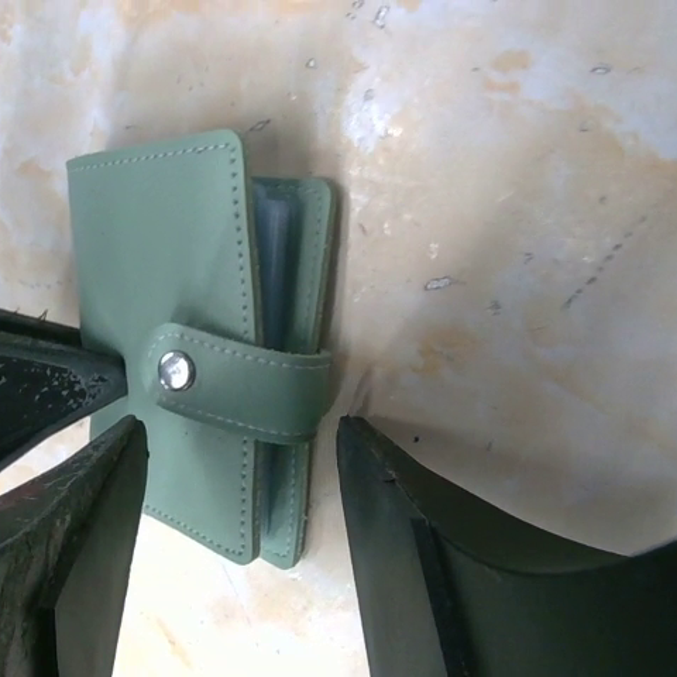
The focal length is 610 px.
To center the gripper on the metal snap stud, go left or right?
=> left
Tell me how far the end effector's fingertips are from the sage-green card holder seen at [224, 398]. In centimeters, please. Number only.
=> 0.9
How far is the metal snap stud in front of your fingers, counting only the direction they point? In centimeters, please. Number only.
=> 1.1
